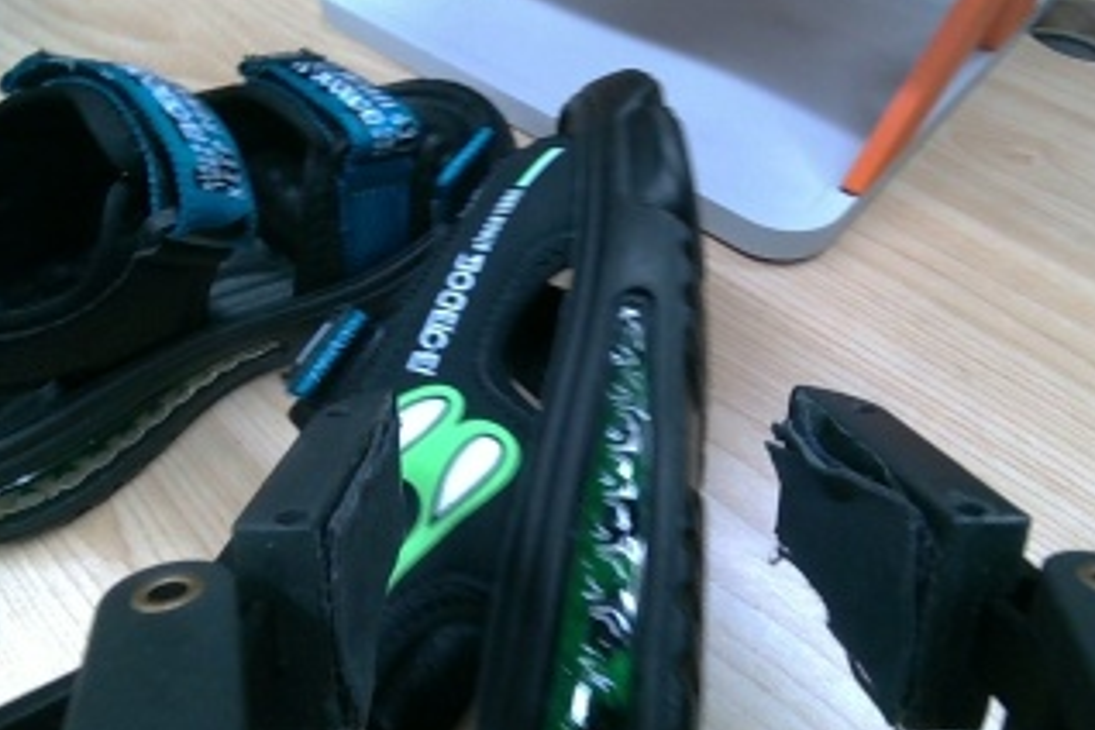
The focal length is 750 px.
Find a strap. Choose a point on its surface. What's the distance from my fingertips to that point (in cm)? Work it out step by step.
Where the fingertips would meet: pixel (591, 432), depth ≈ 11.2 cm
Strap: pixel (359, 111), depth ≈ 18.4 cm
Ahead = object depth − fingertip depth = 18.4 − 11.2 = 7.2 cm
Right of the fingertips ≈ -5.1 cm
Down from the fingertips ≈ -7.5 cm
Straight-line distance = √(ahead² + right² + down²) = √(7.2² + (-5.1)² + (-7.5)²) = 11.6 cm
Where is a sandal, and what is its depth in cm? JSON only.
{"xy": [160, 222], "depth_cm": 15.0}
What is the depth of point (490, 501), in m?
0.122
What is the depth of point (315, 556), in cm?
6.8
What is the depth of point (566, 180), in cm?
14.7
